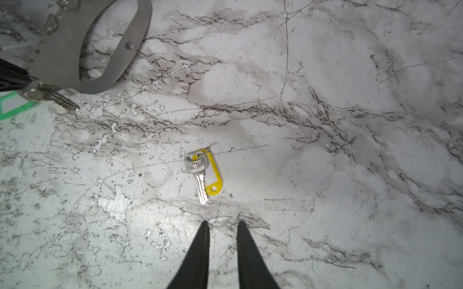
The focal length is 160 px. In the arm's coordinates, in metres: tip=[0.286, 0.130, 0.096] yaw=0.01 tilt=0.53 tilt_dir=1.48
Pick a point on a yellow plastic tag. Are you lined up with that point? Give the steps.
Yellow plastic tag: pixel (211, 176)
Going straight down, the gripper lands at: (218, 192)
Offset right in the picture ≈ -0.008 m
Offset up in the picture ≈ 0.016 m
Picture right, in the arm's axes = (cos(yaw), sin(yaw)) = (cos(0.01), sin(0.01)) = (1.000, 0.010)
Picture up, in the arm's axes = (-sin(yaw), cos(yaw)) = (-0.010, 1.000)
Move = offset right × picture right + offset up × picture up = -0.008 × (1.000, 0.010) + 0.016 × (-0.010, 1.000) = (-0.008, 0.016) m
Goal = tip + move = (0.286, 0.130) + (-0.008, 0.016) = (0.278, 0.146) m
Distance to move = √((-0.008)² + 0.016²) = 0.018 m
Lined up (within 0.02 m)? 0.018 < 0.02, so yes
